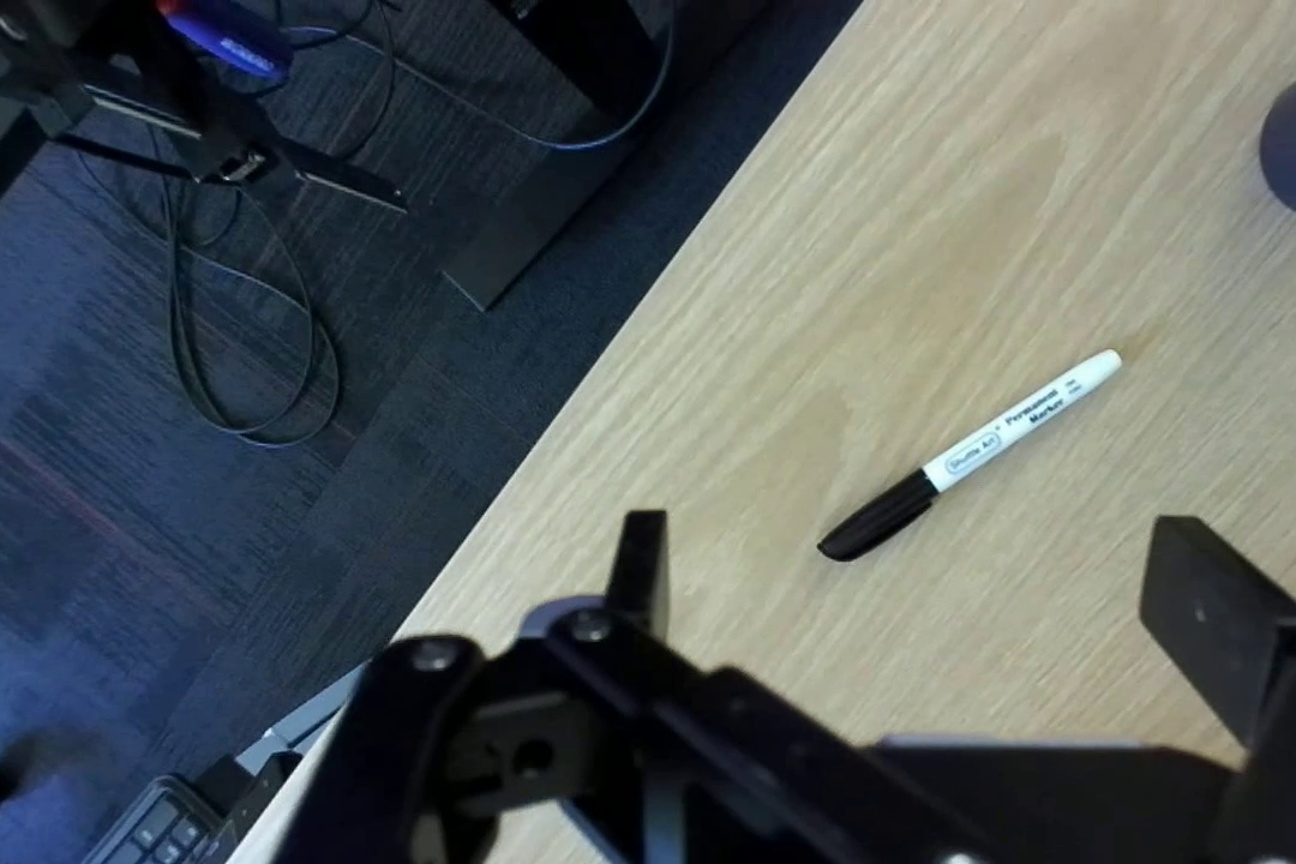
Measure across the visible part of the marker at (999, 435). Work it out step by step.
Real span ≈ 14.0 cm
Endpoints: (827, 556), (1117, 354)
Span in the image = √((1117 - 827)² + (556 - 354)²) = 353 px
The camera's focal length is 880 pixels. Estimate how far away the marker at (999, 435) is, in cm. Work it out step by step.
Distance = focal length × real span / span in the image = 880 × 14.0 / 353 = 34.9 cm
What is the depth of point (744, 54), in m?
1.05
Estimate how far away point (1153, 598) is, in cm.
15.9
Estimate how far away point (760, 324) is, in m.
0.36
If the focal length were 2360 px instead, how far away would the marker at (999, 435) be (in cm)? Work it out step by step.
Distance = focal length × real span / span in the image = 2360 × 14.0 / 353 = 93.6 cm
